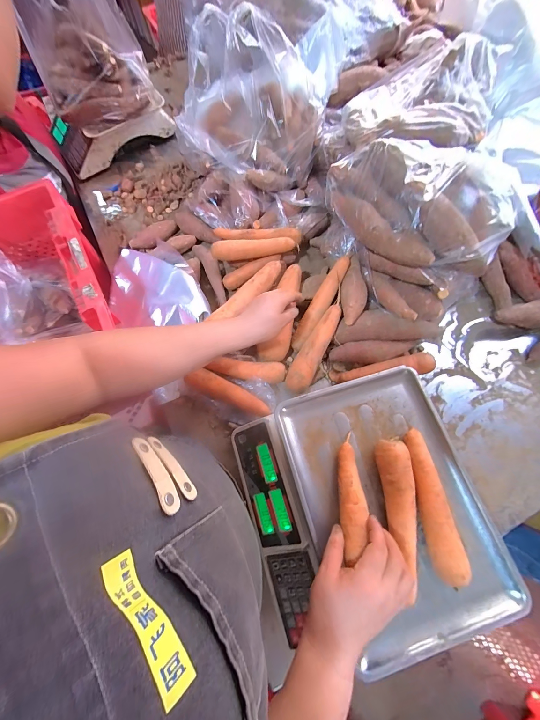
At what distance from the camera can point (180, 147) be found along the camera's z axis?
641mm

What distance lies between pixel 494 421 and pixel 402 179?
469 millimetres

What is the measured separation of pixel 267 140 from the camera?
22.05 inches

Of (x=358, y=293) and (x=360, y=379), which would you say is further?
(x=358, y=293)

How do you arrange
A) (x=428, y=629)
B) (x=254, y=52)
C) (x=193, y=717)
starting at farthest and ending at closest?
(x=254, y=52) > (x=428, y=629) > (x=193, y=717)

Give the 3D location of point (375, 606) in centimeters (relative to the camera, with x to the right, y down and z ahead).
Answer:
(10.8, 25.0, 28.3)

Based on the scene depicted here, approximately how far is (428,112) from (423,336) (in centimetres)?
40.5

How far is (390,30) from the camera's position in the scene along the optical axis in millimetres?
694

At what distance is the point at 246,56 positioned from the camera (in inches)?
22.62

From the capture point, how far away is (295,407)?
421 millimetres

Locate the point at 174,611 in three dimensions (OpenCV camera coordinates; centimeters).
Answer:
(-6.3, 16.5, 18.3)

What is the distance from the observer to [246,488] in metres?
0.47

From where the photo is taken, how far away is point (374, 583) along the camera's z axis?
0.29 metres

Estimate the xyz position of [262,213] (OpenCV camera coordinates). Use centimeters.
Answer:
(-1.6, -33.8, 62.7)

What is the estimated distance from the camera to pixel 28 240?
1.959 feet

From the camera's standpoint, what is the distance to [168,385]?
21.29 inches

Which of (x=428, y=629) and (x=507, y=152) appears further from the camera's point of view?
(x=507, y=152)

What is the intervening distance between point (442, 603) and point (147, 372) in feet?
1.58

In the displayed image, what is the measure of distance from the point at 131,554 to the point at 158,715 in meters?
0.08

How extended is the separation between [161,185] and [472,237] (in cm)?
70.7

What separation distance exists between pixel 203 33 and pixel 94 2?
26.4 centimetres

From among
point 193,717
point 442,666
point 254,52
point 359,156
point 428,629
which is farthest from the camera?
point 442,666

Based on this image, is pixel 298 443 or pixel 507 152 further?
pixel 507 152
